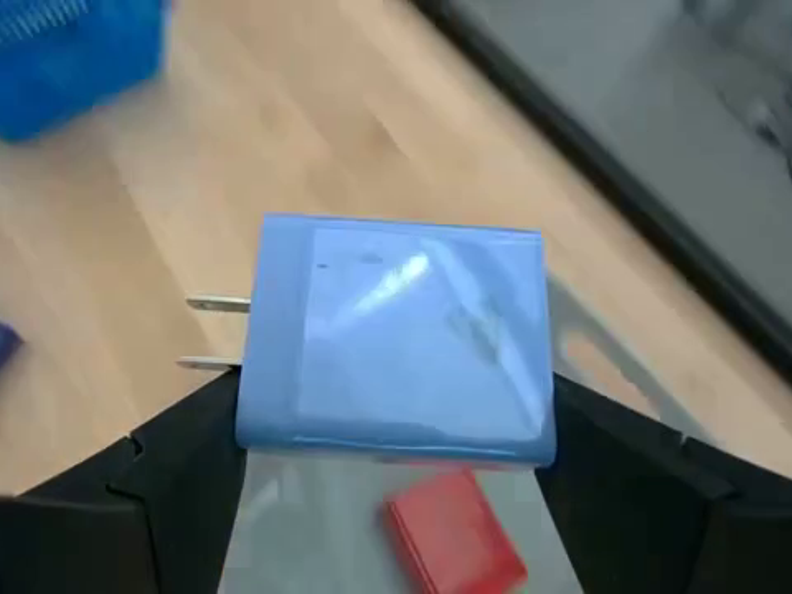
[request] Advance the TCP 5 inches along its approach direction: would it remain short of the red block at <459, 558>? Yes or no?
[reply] no
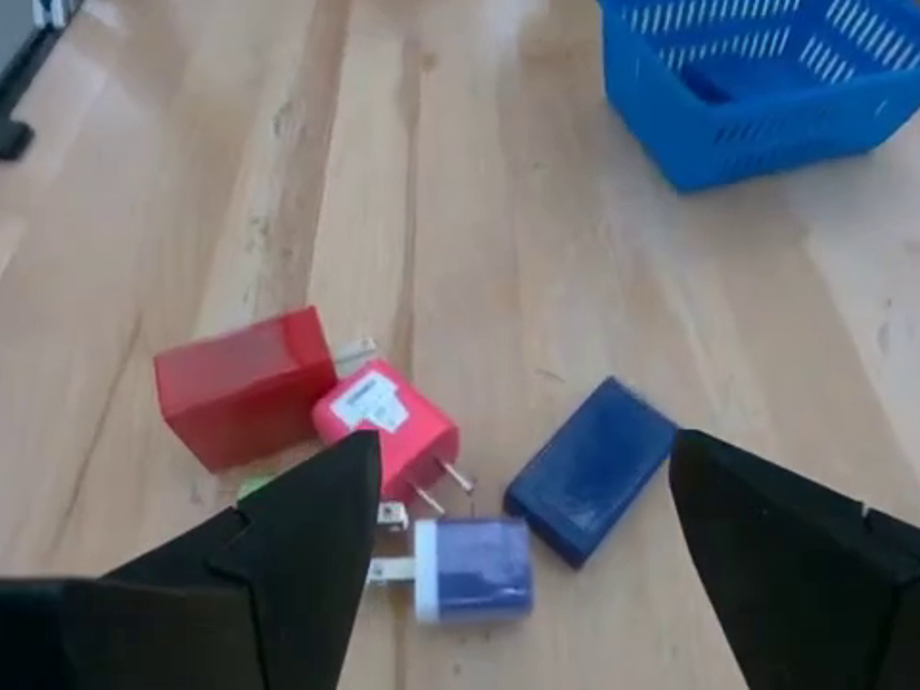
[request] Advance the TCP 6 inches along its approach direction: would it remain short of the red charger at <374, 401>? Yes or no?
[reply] no
